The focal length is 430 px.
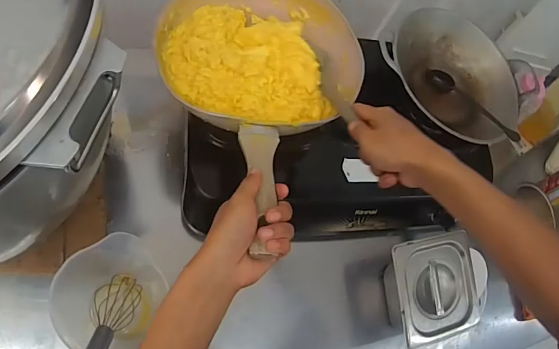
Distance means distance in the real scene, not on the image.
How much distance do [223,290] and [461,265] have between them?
48.7 centimetres

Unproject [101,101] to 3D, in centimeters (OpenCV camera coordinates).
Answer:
(-17.4, -7.0, 38.7)

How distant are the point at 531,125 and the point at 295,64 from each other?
2.165 ft

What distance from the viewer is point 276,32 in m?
0.614

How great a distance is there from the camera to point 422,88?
0.772m

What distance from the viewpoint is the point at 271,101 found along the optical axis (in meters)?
0.587

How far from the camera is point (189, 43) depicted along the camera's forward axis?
1.947 feet

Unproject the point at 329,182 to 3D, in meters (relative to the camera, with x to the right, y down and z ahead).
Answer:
(0.099, 0.016, 0.835)

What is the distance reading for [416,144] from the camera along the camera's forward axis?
413mm

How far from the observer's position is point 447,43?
77.6cm

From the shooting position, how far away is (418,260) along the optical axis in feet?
2.223

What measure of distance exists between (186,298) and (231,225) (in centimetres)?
8.4

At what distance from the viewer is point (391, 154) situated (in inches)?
16.79

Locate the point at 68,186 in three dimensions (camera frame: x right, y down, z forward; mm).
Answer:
(-281, 22, 523)

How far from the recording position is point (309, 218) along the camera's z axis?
2.627ft

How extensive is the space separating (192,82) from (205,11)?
0.151m

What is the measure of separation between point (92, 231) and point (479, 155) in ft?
2.371

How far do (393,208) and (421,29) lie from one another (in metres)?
0.346
